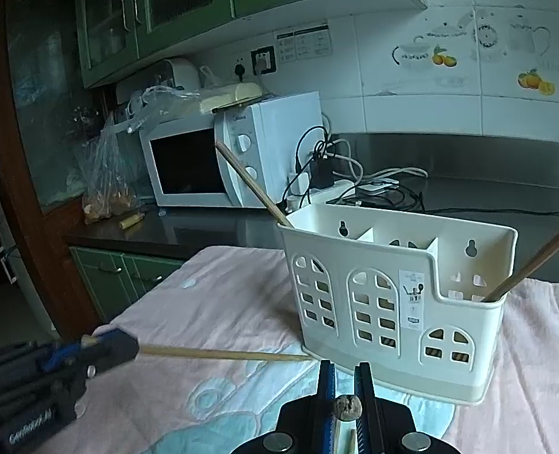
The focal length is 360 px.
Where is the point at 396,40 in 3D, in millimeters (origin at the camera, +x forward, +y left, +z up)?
(846, -288, 512)

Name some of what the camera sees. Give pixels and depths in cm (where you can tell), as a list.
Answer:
- white microwave (189, 161): 91.4 cm
- chopstick (222, 354)
- white cut-out utensil holder (393, 293): 25.3 cm

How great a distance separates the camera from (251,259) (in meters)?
0.587

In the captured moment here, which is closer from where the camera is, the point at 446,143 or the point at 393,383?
the point at 393,383

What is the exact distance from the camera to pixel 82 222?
3.885 feet

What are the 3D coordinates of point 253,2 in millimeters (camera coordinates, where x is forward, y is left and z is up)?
(686, 76, 494)

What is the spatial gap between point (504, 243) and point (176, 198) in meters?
0.899

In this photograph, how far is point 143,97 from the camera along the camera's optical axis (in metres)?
0.919

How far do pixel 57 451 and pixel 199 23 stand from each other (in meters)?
0.881

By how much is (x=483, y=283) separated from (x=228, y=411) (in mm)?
255

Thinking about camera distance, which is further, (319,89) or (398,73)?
(319,89)

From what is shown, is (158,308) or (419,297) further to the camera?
(158,308)

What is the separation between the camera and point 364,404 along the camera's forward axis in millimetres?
88

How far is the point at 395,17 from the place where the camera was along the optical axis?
819 mm

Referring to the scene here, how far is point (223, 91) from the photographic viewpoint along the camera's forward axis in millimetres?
952

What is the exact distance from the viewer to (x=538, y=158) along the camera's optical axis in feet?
2.426

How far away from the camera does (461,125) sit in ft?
2.771

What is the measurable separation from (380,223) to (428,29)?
2.493ft
